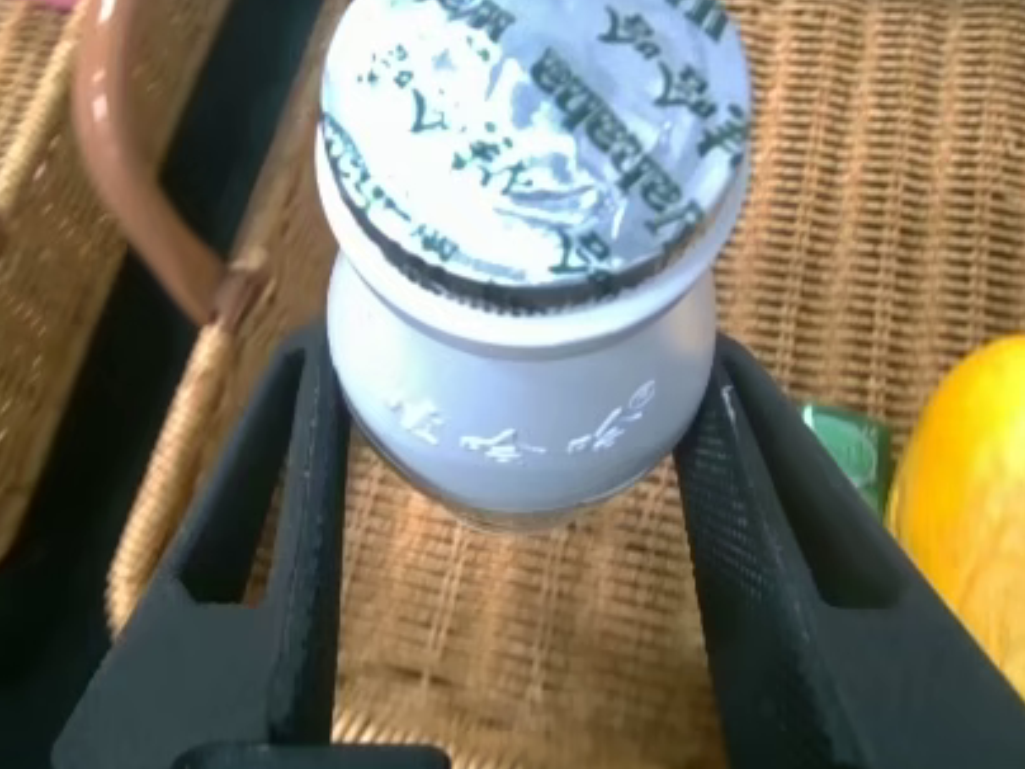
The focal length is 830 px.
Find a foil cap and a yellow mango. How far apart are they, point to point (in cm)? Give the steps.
Foil cap: pixel (539, 74), depth: about 6.5 cm
Yellow mango: pixel (1013, 506), depth: about 18.5 cm
Gap in the image plane: about 13.2 cm
Depth gap = 18.5 - 6.5 = 12.0 cm
Total distance = sqrt(gap in the image plane^2 + depth gap^2) = sqrt(13.2^2 + 12.0^2) = 17.8 cm
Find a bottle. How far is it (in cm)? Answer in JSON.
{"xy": [534, 133], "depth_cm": 6.4}
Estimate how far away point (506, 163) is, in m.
0.063
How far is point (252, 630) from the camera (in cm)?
7.5
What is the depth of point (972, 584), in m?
0.181
